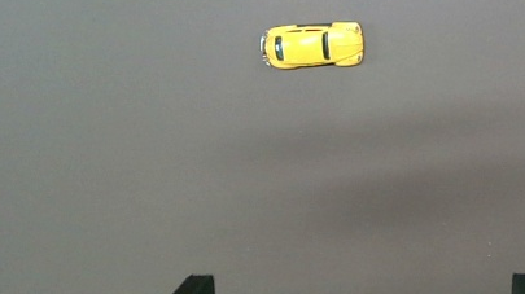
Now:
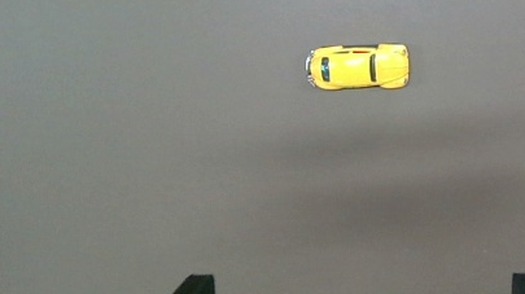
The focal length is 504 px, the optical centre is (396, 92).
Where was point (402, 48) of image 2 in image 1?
[355, 26]
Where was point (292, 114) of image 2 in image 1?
[249, 94]
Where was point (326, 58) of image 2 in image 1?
[279, 38]
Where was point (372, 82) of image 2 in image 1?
[326, 60]
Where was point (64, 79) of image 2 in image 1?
[17, 65]
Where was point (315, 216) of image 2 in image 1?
[276, 195]
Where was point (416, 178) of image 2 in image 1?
[374, 154]
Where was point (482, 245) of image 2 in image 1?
[441, 218]
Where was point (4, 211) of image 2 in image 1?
out of view
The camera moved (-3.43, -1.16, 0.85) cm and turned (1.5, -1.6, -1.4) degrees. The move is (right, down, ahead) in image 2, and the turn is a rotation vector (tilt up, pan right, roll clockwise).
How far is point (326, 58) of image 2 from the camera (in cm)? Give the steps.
Match in image 1: (279, 38)
Lens distortion: small
Corrected for the turn = (279, 38) rotated by (-1.5, 1.6, 1.4) degrees = (295, 49)
Parallax in x = 295 - 326 = -31 px
Pixels from centre = 295 - 396 = -101 px
Depth = (focal length · move right - pixels from centre · move ahead) / parallax = (504 · (-3.43) - (-101) · 0.85) / (-31) = (-1728.72 - (-85.85)) / (-31) = -1642.87 / (-31) = 53.0 cm
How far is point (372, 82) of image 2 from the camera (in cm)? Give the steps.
Match in image 1: (326, 60)
Lens distortion: small
Corrected for the turn = (326, 60) rotated by (-1.5, 1.6, 1.4) degrees = (341, 72)
Parallax in x = 341 - 372 = -31 px
Pixels from centre = 341 - 396 = -55 px
Depth = (focal length · move right - pixels from centre · move ahead) / parallax = (504 · (-3.43) - (-55) · 0.85) / (-31) = (-1728.72 - (-46.75)) / (-31) = -1681.97 / (-31) = 54.3 cm
